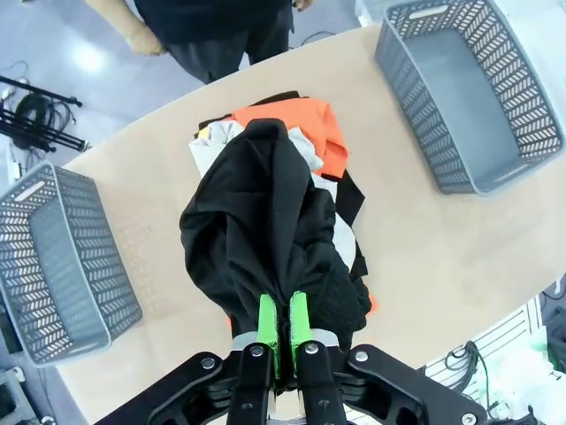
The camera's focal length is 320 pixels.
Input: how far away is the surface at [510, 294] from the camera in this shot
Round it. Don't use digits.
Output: forty-eight centimetres
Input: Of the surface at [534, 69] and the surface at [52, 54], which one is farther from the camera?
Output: the surface at [52, 54]
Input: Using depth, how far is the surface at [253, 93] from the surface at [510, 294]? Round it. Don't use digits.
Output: fifty-nine centimetres
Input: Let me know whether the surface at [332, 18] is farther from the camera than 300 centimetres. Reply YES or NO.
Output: NO
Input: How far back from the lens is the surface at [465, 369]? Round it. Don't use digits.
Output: sixty-one centimetres
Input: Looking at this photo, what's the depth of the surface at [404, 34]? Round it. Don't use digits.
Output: forty-seven centimetres
